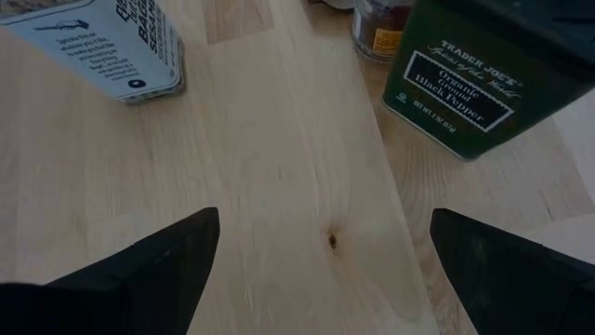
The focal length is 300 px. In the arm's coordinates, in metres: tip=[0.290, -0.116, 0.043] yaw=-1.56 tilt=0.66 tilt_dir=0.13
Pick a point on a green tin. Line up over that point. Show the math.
Green tin: at (493, 66)
Going straight down, the gripper lands at: (328, 234)
Offset right in the picture: about 0.057 m
Offset up in the picture: about 0.046 m
Picture right, in the arm's axes = (cos(yaw), sin(yaw)) = (cos(-1.56), sin(-1.56)) = (0.011, -1.000)
Picture up, in the arm's axes = (-sin(yaw), cos(yaw)) = (1.000, 0.011)
Move = offset right * picture right + offset up * picture up = 0.057 * (0.011, -1.000) + 0.046 * (1.000, 0.011) = (0.047, -0.056) m
New position = tip + move = (0.290, -0.116) + (0.047, -0.056) = (0.337, -0.172) m
Distance to move = sqrt(0.047^2 + (-0.056)^2) = 0.073 m
Lined up before moving (within 0.02 m)? 0.073 >= 0.02, so no
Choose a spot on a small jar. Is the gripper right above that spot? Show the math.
Small jar: at (381, 15)
Going straight down, the gripper lands at: (328, 234)
Offset right in the picture: about 0.028 m
Offset up in the picture: about 0.096 m
Picture right, in the arm's axes = (cos(yaw), sin(yaw)) = (cos(-1.56), sin(-1.56)) = (0.011, -1.000)
Picture up, in the arm's axes = (-sin(yaw), cos(yaw)) = (1.000, 0.011)
Move = offset right * picture right + offset up * picture up = 0.028 * (0.011, -1.000) + 0.096 * (1.000, 0.011) = (0.096, -0.027) m
New position = tip + move = (0.290, -0.116) + (0.096, -0.027) = (0.386, -0.143) m
Distance to move = sqrt(0.096^2 + (-0.027)^2) = 0.100 m
Lined up (within 0.02 m)? 0.100 >= 0.02, so no
